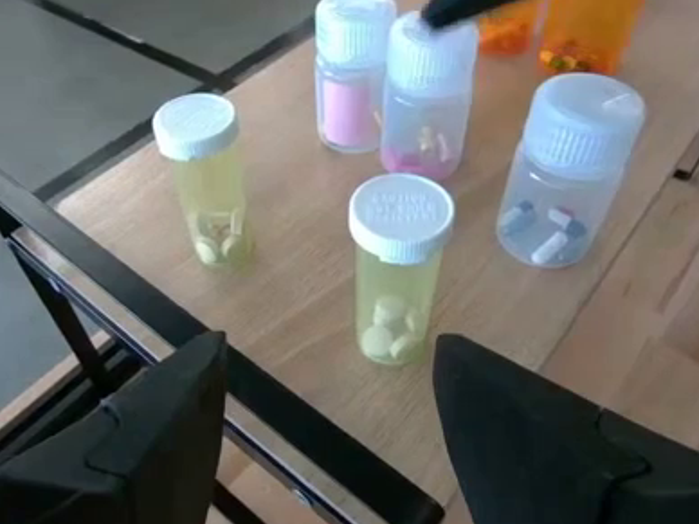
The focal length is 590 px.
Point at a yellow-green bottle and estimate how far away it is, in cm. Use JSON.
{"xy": [195, 121], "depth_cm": 18.5}
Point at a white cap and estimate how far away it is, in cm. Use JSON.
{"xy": [402, 209], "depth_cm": 15.0}
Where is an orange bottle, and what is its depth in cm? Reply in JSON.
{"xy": [595, 4], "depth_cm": 26.4}
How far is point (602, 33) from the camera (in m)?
0.273
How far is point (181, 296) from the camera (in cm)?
21.6
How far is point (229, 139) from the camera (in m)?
0.185
